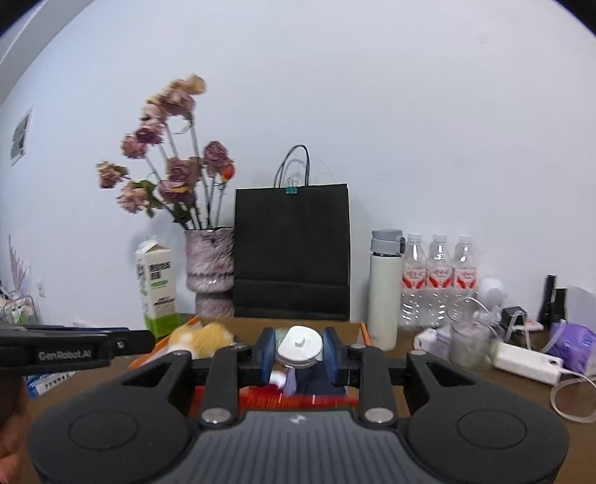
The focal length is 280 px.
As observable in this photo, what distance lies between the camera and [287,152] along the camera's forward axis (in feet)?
2.05

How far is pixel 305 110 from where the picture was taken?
59.5 centimetres

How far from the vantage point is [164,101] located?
365 mm

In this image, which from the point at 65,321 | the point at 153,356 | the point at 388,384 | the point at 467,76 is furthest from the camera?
the point at 65,321

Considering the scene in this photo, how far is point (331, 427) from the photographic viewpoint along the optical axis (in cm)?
5.3

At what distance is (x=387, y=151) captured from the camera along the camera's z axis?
0.57m

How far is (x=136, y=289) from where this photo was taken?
81.7 centimetres

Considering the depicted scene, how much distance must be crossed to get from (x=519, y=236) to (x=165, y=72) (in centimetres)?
112.7

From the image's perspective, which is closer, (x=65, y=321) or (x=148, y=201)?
(x=148, y=201)

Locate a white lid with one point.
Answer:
(299, 346)

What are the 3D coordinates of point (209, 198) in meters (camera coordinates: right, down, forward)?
(-0.194, -0.151, 0.563)

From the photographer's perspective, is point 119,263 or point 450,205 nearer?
point 450,205

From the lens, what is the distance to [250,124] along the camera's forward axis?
628mm

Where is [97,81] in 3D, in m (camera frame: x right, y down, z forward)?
(-0.835, -0.770, 0.706)

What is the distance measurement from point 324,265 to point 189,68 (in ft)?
2.35

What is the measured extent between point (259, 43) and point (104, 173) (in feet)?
1.77

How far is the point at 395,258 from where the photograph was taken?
477 millimetres

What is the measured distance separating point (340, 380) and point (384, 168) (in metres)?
0.59
